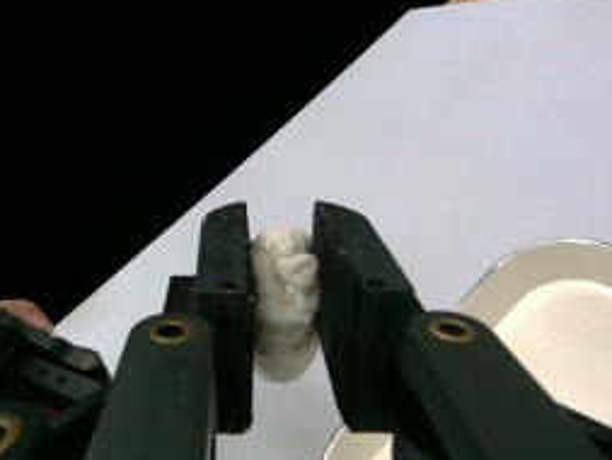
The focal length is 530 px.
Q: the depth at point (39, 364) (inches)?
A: approximately 8.1 in
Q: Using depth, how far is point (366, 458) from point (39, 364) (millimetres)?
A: approximately 138 mm
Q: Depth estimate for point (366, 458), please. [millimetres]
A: approximately 219 mm
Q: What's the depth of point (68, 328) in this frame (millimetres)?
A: approximately 460 mm
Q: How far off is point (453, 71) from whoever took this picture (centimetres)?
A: approximately 42.6 cm
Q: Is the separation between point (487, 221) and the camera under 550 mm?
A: yes
